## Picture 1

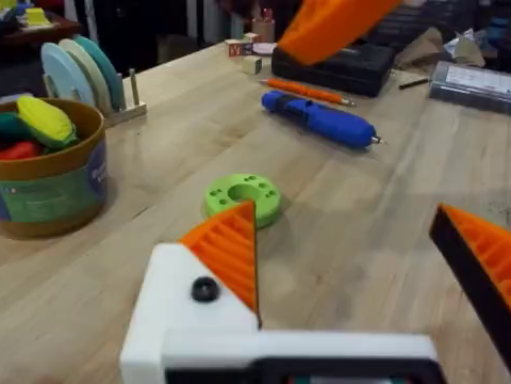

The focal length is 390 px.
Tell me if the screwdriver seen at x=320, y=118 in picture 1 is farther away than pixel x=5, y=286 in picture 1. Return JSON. {"estimate": true}
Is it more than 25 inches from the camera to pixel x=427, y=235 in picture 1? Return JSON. {"estimate": false}
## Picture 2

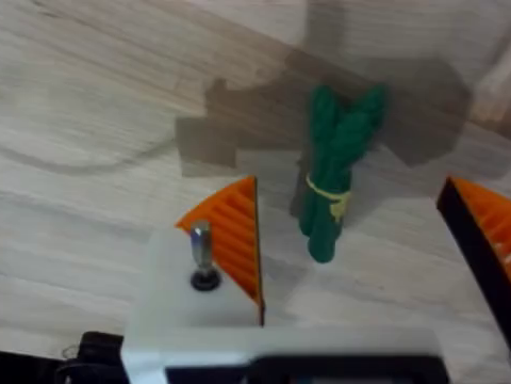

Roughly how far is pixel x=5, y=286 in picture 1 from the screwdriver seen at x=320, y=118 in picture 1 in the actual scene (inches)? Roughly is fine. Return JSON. {"estimate_in": 18}
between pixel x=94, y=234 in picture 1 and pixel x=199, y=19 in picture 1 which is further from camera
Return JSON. {"estimate": "pixel x=199, y=19 in picture 1"}
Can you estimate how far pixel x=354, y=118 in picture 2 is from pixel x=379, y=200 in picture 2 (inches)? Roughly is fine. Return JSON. {"estimate_in": 3}
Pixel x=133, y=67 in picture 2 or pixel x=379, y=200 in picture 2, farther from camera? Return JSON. {"estimate": "pixel x=379, y=200 in picture 2"}
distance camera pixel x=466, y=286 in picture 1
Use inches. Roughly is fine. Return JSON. {"estimate_in": 7}
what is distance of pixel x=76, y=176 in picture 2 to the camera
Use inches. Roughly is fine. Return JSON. {"estimate_in": 8}
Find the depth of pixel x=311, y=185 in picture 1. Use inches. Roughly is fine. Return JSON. {"estimate_in": 20}
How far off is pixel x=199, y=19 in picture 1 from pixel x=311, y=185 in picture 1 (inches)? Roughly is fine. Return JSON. {"estimate_in": 118}
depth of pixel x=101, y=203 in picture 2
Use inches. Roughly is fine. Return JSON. {"estimate_in": 9}
